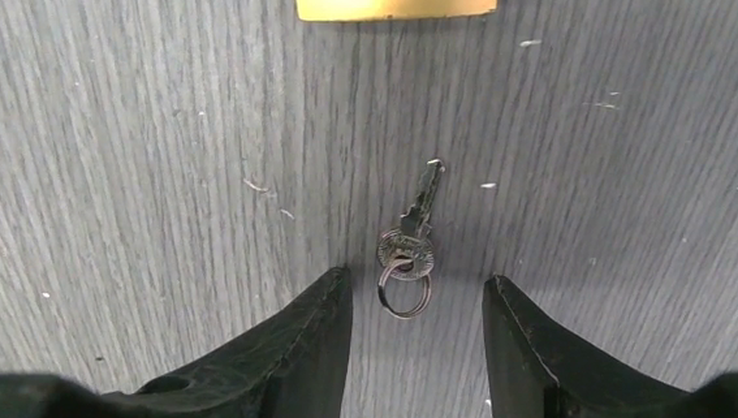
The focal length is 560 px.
Estimate depth: the spot at pixel (119,143). (in centimeters) Number only. Answer: 13.6
Tell me which of the spot at pixel (182,306) and the spot at pixel (392,136) is more distant from the lens. Answer: spot at pixel (182,306)
Which is closer: the spot at pixel (457,22), the spot at pixel (352,202)? Answer: spot at pixel (457,22)
Please estimate how far the spot at pixel (392,136) lies from the spot at pixel (119,143). (in centimeters) Number only. Answer: 6.3
In this picture, how far from the camera is the spot at pixel (434,35) in centimeters? Number only. Answer: 11.5
What distance separates the spot at pixel (404,65) from the camera in centimeters? Number only. Answer: 11.9
Distance of the spot at pixel (182,306) relative to the spot at pixel (352,202) in centimeters? Number only. Answer: 6.1
